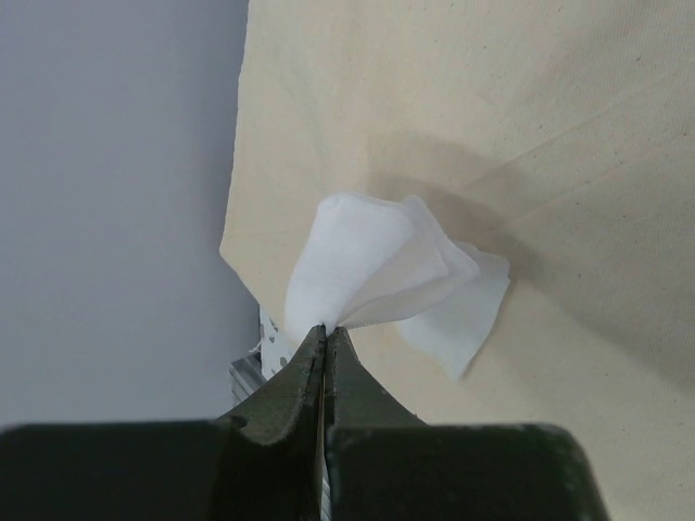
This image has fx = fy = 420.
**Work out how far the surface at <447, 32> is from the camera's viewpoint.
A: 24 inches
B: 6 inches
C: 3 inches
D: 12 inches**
B

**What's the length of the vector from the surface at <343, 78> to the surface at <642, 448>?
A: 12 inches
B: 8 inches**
B

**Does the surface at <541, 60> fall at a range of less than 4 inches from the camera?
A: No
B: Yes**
A

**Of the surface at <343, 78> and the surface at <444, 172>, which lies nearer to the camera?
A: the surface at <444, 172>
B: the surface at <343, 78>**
A

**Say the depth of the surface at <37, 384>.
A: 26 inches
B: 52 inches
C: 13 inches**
C

